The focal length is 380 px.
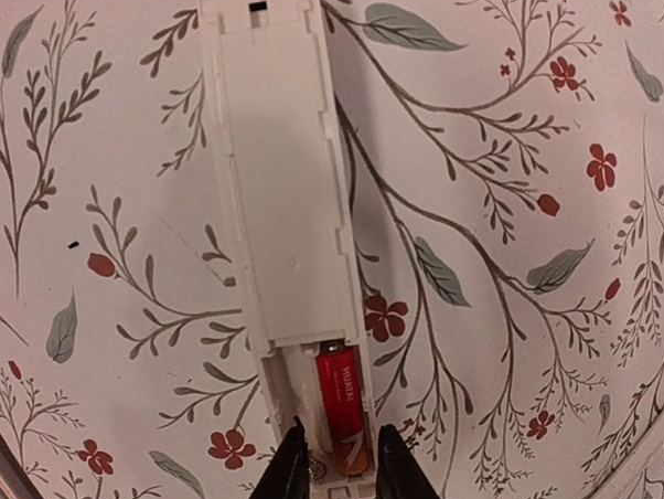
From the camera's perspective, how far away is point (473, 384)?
12.1 centimetres

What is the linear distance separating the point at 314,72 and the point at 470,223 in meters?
0.065

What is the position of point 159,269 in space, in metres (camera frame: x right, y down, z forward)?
(-0.053, 0.006, 0.106)

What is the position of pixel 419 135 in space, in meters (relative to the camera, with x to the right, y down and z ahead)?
(0.025, -0.033, 0.104)

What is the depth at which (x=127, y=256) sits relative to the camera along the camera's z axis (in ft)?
0.344

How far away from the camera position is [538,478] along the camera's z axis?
13.4 centimetres

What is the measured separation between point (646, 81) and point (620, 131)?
0.102 ft

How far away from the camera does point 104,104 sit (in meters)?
0.096

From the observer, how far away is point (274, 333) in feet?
0.288

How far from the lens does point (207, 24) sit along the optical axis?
0.241 feet

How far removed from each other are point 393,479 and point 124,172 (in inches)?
4.26

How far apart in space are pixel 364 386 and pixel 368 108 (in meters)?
0.076

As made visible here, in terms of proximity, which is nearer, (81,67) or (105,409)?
(81,67)

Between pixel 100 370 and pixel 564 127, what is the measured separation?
0.181m

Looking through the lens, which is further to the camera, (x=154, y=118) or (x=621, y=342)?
(x=621, y=342)

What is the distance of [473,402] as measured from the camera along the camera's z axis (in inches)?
4.81

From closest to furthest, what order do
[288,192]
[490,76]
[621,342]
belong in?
[288,192] < [490,76] < [621,342]

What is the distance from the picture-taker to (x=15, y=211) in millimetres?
99

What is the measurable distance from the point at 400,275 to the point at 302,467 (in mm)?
61

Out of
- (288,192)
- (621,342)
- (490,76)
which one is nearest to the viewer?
(288,192)

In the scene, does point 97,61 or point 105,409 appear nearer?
point 97,61

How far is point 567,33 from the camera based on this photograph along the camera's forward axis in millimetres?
100

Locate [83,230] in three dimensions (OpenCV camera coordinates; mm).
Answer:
(-80, -6, 102)
